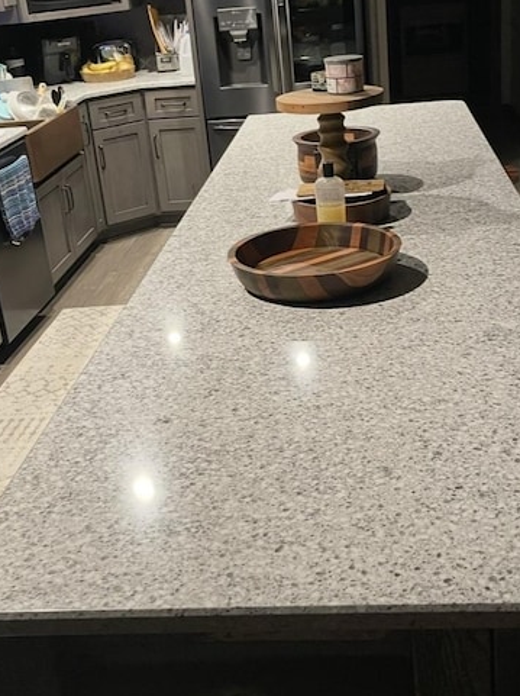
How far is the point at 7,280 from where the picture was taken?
160 inches

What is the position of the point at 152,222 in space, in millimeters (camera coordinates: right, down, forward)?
(-664, -779, 5777)

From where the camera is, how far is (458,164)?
2.85m

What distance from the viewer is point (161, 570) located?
1.16 m

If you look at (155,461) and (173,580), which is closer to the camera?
(173,580)

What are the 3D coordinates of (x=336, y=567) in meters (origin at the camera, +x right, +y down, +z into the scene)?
(0.09, 0.26, 1.13)

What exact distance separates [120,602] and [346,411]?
0.51m

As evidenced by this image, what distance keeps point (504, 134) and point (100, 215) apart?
3534 millimetres

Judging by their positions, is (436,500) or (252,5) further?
(252,5)

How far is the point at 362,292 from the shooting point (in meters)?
1.93

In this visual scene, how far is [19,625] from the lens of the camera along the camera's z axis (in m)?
1.13

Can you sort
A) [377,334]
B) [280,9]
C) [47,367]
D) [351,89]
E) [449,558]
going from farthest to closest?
1. [280,9]
2. [47,367]
3. [351,89]
4. [377,334]
5. [449,558]

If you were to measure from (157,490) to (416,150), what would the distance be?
6.74ft

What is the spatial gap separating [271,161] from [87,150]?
229 centimetres

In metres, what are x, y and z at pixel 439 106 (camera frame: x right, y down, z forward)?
(0.74, -0.99, 3.78)

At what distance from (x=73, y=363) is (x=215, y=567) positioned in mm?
2961

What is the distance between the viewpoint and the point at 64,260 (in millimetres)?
4844

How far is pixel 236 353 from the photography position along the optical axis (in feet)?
5.61

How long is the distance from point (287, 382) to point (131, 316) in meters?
0.50

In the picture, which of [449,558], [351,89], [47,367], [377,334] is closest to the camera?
[449,558]

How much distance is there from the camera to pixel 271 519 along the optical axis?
4.04 feet

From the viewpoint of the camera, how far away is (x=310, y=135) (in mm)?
2818

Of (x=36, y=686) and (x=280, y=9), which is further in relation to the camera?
(x=280, y=9)
